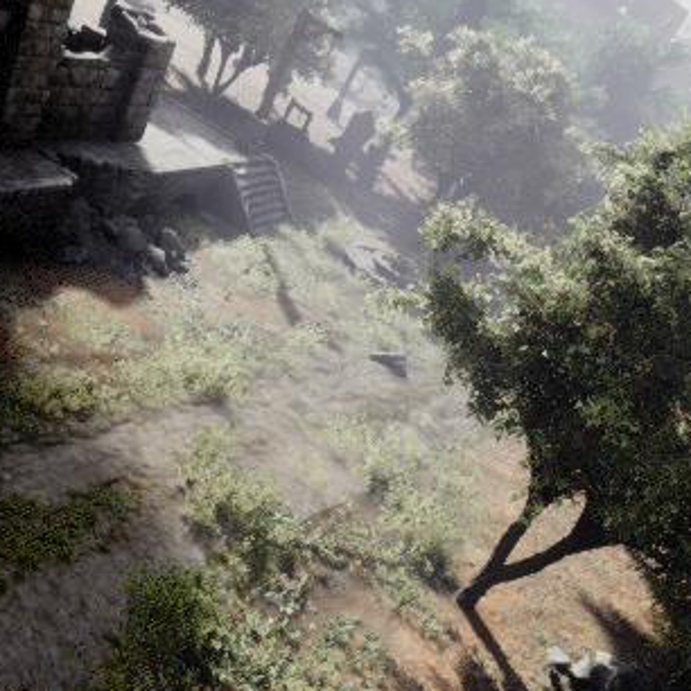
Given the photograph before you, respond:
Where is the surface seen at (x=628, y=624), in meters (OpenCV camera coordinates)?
(5.25, 5.30, 14.40)

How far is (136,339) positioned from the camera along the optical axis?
14.0 metres

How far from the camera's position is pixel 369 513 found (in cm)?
1301

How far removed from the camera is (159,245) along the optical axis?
17863 millimetres

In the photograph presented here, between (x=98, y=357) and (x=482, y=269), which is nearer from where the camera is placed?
(x=98, y=357)

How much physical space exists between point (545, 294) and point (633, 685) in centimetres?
682

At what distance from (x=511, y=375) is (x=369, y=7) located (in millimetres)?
34713

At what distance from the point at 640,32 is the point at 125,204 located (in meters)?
39.9

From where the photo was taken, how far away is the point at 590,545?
11.0 metres

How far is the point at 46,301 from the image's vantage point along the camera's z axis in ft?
44.2

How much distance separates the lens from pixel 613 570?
630 inches

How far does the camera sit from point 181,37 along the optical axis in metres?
46.3

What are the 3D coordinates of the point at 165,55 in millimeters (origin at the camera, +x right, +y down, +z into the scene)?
(-4808, -7630, 18699)

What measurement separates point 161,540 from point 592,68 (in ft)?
154

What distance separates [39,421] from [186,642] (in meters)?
4.18

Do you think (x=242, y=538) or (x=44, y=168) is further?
(x=44, y=168)

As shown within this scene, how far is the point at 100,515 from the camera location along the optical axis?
9.35 m

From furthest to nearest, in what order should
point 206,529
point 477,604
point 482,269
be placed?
1. point 482,269
2. point 477,604
3. point 206,529

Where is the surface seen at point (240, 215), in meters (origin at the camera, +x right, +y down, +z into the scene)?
(-3.37, -4.01, 22.22)

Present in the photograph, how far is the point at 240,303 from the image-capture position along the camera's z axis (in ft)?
58.7

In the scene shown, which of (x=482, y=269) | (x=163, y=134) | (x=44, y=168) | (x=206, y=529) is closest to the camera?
(x=206, y=529)

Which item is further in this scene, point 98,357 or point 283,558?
point 98,357

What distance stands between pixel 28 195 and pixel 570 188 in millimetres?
23347
